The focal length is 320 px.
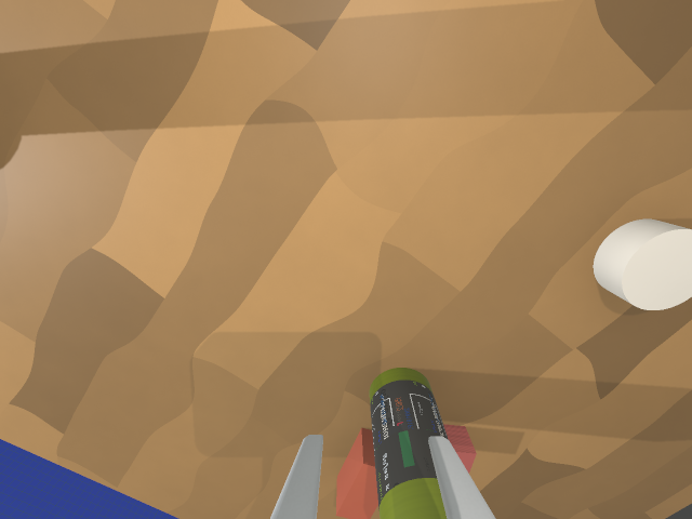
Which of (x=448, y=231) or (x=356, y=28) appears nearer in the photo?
(x=356, y=28)

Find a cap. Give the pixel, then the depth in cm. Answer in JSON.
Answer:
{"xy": [647, 264], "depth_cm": 21.0}

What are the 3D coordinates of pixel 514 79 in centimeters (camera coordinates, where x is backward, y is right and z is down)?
(-19.7, 10.2, -11.0)

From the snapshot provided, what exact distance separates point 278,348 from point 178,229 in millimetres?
120

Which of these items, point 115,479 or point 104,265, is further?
point 115,479

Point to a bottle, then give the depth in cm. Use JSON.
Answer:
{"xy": [406, 444], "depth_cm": 20.6}

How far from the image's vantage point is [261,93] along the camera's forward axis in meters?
0.200

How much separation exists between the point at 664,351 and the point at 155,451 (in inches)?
18.09

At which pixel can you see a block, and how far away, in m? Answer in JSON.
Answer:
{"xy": [358, 480], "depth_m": 0.271}

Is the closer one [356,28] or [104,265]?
[356,28]

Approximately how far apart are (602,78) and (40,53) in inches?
13.35

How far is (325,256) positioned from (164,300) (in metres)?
0.131

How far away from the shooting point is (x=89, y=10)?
0.608 feet

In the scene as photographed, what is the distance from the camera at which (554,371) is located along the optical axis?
0.898 ft

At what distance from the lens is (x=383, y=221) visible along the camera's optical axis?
22.8 cm

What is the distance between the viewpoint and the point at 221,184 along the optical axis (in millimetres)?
220

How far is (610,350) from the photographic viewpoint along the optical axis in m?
0.266

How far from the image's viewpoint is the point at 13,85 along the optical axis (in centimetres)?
19.9

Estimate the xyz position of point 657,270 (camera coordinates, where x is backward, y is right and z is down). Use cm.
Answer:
(-21.2, 20.5, 0.7)

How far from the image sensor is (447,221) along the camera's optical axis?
228 mm
